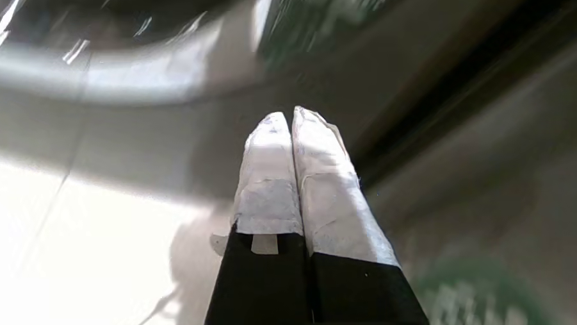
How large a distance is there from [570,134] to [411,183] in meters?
0.15

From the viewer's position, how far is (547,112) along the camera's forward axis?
0.28 meters

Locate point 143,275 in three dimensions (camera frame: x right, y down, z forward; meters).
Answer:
(-0.215, 0.167, 0.606)

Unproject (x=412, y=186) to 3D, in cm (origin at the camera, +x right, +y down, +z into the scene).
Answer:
(12.1, 2.3, 42.2)

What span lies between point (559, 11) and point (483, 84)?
0.218 feet

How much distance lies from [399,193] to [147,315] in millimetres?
395

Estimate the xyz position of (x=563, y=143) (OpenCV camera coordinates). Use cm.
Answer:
(19.0, -1.3, 29.9)

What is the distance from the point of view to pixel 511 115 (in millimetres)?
300

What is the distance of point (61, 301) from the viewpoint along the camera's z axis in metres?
0.56

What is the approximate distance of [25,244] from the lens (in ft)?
1.89

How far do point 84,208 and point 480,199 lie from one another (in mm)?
539

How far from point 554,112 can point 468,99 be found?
0.177 feet

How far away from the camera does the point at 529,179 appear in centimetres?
34.1

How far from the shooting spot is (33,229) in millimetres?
587

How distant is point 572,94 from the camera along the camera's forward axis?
0.871ft

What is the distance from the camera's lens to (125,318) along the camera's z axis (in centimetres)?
57.8

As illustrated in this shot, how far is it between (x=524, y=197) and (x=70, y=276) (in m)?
0.57

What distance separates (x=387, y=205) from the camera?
1.519 feet
